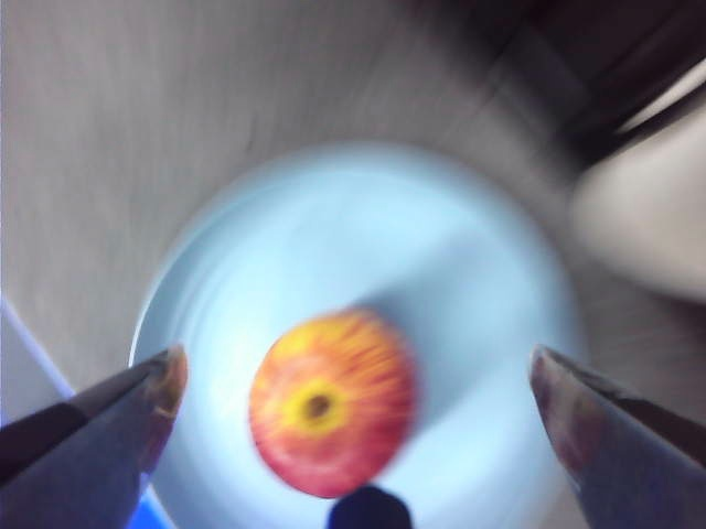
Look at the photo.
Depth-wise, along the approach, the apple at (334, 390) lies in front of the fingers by 0.035 metres.
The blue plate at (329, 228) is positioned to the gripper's left.
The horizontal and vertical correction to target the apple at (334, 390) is 0.009 metres left and 0.035 metres down.
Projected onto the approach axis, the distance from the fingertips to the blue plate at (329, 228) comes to 0.120 metres.
